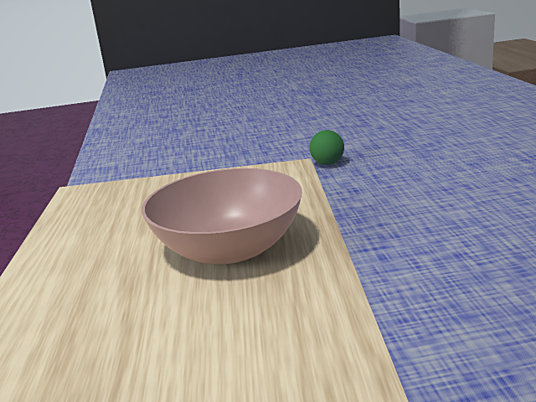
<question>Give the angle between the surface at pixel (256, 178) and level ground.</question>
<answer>Around 72°</answer>
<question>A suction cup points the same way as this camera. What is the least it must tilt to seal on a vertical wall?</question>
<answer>Around 23°</answer>
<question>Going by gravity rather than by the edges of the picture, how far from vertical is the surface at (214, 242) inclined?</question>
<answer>Around 20°</answer>
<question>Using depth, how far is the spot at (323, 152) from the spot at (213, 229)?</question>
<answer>Around 19.4 cm</answer>
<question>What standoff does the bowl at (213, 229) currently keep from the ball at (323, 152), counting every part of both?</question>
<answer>Around 13.7 cm</answer>
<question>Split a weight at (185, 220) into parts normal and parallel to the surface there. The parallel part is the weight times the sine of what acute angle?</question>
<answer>Around 48°</answer>
